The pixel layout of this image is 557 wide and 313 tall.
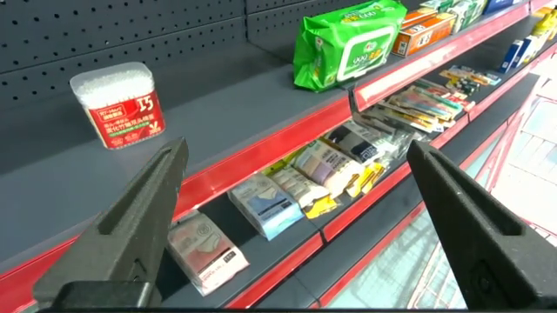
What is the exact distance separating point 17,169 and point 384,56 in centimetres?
57.8

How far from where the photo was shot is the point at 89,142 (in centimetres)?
40.4

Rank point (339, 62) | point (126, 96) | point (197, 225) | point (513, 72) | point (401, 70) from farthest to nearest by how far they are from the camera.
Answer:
point (513, 72) > point (197, 225) > point (401, 70) > point (339, 62) > point (126, 96)

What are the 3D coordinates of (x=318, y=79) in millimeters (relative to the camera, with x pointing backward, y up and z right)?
(-463, 133, 69)

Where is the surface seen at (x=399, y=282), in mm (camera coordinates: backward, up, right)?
(-1155, -489, 498)

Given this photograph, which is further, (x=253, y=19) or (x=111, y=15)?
(x=253, y=19)

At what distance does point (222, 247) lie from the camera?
2.240ft

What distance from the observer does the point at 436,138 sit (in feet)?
3.303

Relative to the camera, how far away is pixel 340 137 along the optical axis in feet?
2.922

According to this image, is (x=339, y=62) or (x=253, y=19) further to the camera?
(x=253, y=19)

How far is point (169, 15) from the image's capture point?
537mm

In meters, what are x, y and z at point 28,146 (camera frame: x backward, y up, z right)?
(-0.405, 0.022, -0.352)

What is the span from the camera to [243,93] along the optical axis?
480mm

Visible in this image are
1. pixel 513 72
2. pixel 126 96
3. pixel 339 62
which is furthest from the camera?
pixel 513 72

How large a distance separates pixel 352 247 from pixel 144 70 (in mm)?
1000

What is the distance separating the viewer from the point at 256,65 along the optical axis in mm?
565

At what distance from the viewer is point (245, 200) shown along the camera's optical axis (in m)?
0.782

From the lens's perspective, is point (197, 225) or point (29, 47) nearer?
point (29, 47)

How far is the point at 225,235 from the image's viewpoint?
2.474 ft

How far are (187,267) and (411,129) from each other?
839 mm

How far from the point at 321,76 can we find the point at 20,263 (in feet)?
1.425

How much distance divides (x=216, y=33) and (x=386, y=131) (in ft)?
2.103

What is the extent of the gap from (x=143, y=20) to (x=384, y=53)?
0.435 meters
